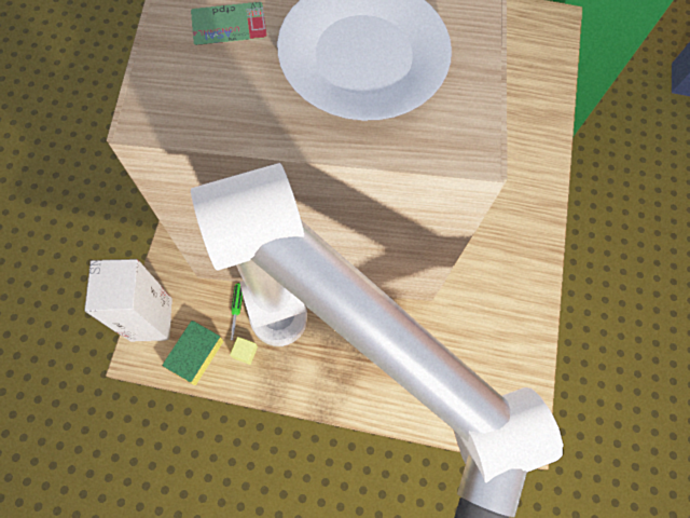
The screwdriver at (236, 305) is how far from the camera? roughly 102.9 centimetres
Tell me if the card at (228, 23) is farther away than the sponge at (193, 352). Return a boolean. false
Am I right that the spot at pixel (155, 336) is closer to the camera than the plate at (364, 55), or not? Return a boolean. false
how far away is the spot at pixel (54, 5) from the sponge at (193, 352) roughly 203.8 centimetres
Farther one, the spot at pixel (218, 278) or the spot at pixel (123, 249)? the spot at pixel (123, 249)
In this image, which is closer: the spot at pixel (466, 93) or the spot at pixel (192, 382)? the spot at pixel (466, 93)
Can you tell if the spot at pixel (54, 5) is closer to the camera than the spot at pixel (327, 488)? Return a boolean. false
